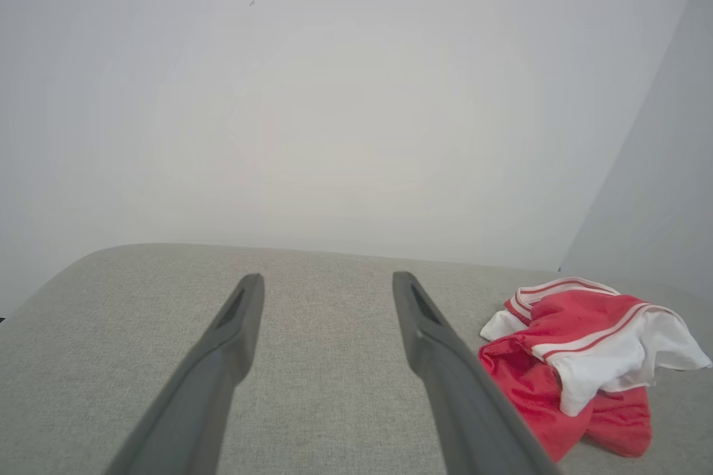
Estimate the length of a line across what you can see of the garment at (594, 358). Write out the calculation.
Actual span ≈ 16.9 cm
Edges: (540, 285), (651, 435)
Apparent span = √((651 - 540)² + (435 - 285)²) = 187 px
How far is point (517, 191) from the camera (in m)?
0.683
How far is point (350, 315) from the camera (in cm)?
35.7
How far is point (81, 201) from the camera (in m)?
0.608
